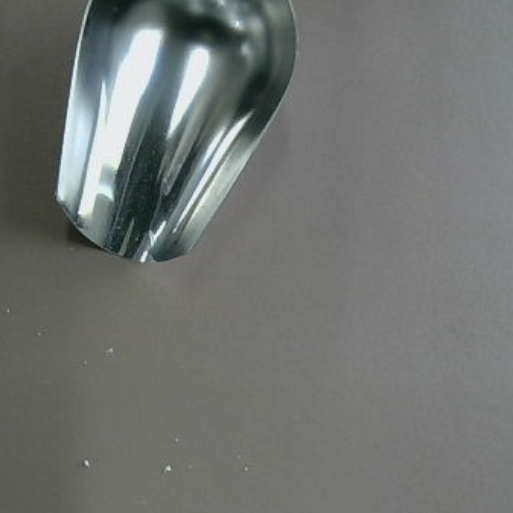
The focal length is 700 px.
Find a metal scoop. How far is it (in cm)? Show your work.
Position in the image: (184, 60)
Edges: (74, 78), (273, 112)
Size in pixels = √((273 − 74)² + (112 − 78)²) = 202 px
Real size ≈ 9.1 cm
Distance = focal length × real size / size in pixels = 700 × 9.1 / 202 = 31.5 cm
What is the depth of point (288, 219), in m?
0.352
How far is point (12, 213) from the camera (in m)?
0.345
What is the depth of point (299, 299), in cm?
35.0
